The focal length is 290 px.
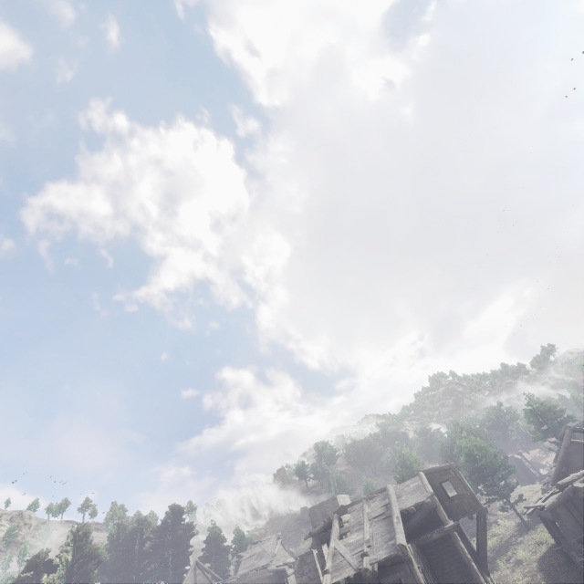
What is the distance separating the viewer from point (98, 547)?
117 feet

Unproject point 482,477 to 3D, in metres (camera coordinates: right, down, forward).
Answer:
(21.28, 20.77, 32.66)

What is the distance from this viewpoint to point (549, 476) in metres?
26.2

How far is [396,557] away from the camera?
1562 cm

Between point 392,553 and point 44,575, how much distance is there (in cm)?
3991

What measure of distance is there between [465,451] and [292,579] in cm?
2953

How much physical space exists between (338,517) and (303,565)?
47.2 feet

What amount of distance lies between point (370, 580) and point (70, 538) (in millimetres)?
39821

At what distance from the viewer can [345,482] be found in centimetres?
5459

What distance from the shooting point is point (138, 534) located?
5125 cm

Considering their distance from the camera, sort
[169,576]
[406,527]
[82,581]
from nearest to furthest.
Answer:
[406,527] → [82,581] → [169,576]

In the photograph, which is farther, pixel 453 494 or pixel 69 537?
pixel 453 494

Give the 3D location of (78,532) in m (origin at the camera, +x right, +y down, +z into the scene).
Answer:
(-26.86, 30.31, 36.81)

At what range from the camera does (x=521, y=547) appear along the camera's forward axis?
2642 centimetres

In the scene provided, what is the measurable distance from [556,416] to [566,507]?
2074cm

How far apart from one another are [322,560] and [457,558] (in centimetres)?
895

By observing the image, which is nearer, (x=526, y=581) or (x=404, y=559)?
(x=404, y=559)

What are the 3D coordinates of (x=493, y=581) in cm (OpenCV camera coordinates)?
(1270, 1829, 1844)

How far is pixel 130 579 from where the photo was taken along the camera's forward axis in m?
48.8

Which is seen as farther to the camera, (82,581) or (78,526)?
(78,526)

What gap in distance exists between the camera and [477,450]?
111 feet

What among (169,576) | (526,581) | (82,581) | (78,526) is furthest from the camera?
(169,576)

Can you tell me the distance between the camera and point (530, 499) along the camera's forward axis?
1567 inches
